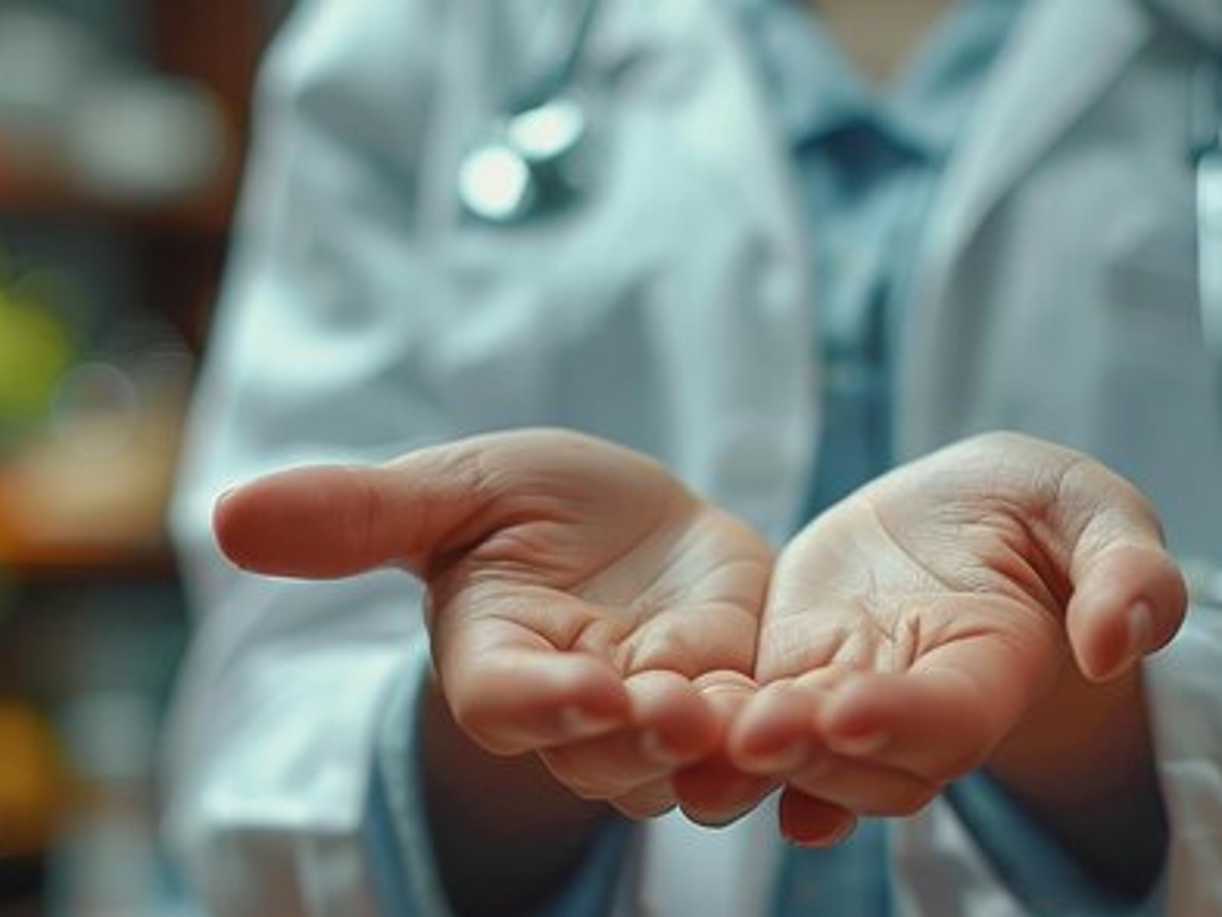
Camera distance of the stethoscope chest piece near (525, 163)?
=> 113.8 centimetres
